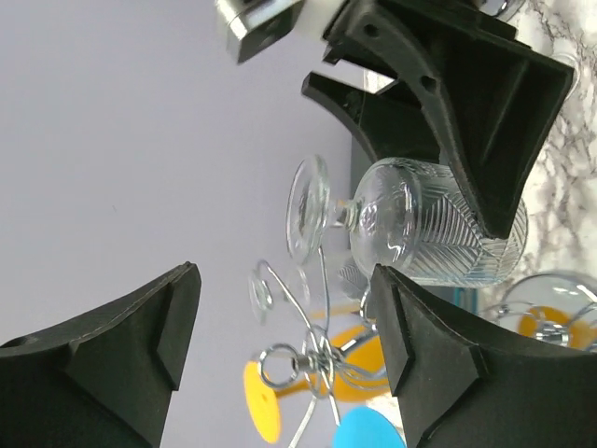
1. the depth at the surface at (98, 223)?
A: 2214 mm
B: 596 mm
C: 309 mm
D: 1148 mm
B
2. Say the depth of the surface at (231, 284).
A: 1443 mm
B: 680 mm
B
3. How far from the camera would you say the surface at (340, 27) is?
A: 189 mm
B: 294 mm
A
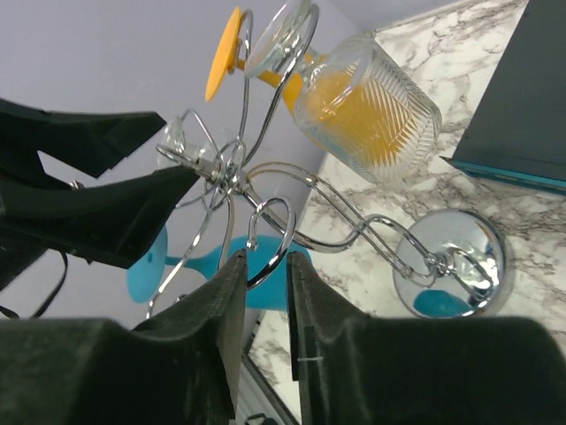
4. the depth at the surface at (204, 312)?
A: 44 mm
B: 86 mm
B
5. Say the depth of the surface at (202, 155).
A: 255 mm
B: 161 mm
C: 102 mm
D: 65 mm
A
6. How far from the camera would you say the surface at (392, 303) is?
A: 479 mm
B: 302 mm
A
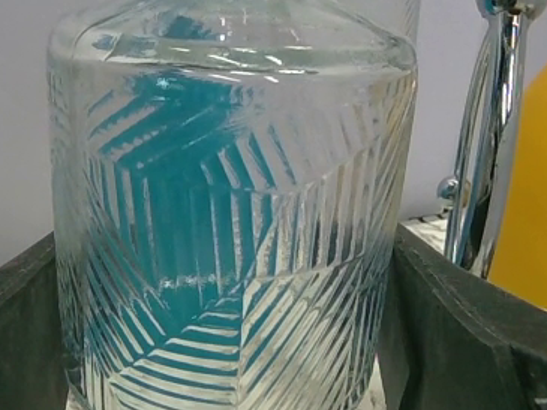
7. the depth at the surface at (65, 77)?
A: 46 mm
B: 11 mm
C: 94 mm
D: 23 mm
C
8. Say the depth of the surface at (225, 386).
A: 158 mm
B: 104 mm
B
9. How far from the camera would you say the surface at (508, 389) is?
A: 121 mm
B: 200 mm
C: 74 mm
D: 45 mm
C
